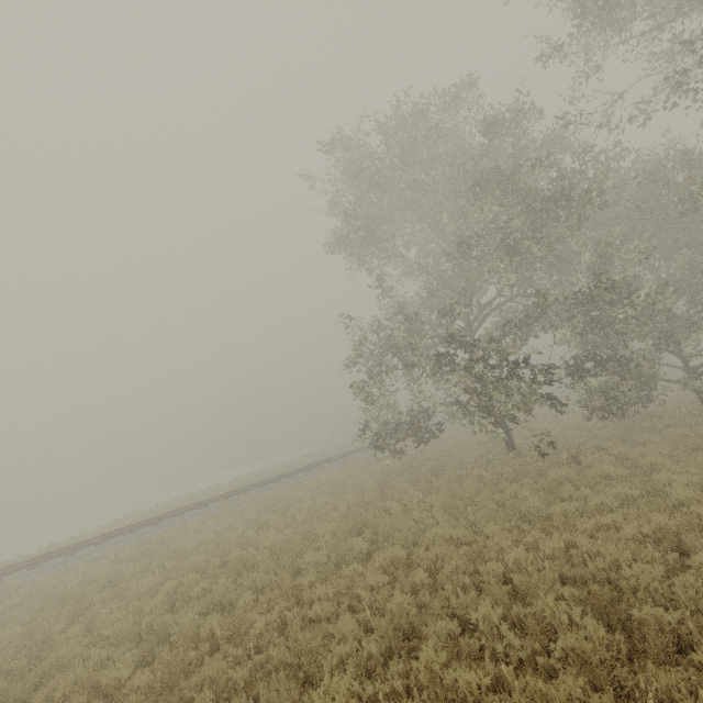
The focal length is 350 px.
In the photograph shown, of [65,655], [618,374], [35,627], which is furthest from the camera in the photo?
[618,374]

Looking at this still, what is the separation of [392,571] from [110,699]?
214 inches

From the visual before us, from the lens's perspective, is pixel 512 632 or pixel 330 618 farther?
pixel 330 618

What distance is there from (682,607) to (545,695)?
237 centimetres

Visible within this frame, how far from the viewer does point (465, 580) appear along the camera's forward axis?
6.67 metres

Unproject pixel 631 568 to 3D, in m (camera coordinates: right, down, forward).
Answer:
(4.76, 3.70, 5.99)

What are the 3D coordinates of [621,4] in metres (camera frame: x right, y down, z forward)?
(6.75, -8.67, 8.80)

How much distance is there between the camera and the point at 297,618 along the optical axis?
655 cm

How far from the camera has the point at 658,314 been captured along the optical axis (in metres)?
12.3

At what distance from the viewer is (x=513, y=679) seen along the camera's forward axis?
451 centimetres

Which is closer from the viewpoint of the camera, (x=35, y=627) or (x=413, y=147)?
(x=35, y=627)

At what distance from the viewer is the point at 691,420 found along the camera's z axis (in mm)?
13648

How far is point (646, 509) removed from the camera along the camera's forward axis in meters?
7.45

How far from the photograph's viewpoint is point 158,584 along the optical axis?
33.0 feet

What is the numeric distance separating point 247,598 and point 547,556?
21.7 ft

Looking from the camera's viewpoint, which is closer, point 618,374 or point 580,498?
point 580,498

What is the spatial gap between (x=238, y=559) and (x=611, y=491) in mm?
10301

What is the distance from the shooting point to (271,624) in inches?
265

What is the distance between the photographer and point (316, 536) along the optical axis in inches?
456

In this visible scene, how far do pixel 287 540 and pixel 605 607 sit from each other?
9.50 m

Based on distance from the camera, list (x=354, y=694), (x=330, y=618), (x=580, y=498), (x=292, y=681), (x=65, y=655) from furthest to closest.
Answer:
1. (x=580, y=498)
2. (x=65, y=655)
3. (x=330, y=618)
4. (x=292, y=681)
5. (x=354, y=694)
